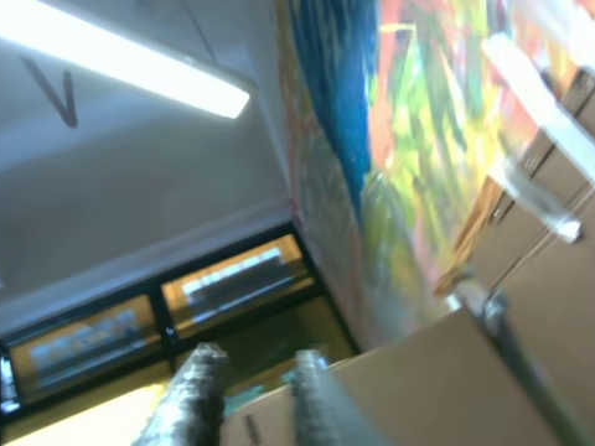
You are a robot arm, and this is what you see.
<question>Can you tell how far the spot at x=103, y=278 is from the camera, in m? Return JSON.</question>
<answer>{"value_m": 3.254}</answer>
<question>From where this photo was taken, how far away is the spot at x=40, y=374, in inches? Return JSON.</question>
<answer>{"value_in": 122.4}</answer>
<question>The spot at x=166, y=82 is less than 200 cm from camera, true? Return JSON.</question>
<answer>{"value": true}</answer>
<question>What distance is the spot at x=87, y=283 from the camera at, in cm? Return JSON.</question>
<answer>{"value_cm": 323.2}</answer>
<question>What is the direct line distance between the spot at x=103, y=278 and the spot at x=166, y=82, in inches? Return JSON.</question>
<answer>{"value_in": 89.6}</answer>
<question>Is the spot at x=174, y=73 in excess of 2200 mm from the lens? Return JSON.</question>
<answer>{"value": false}</answer>
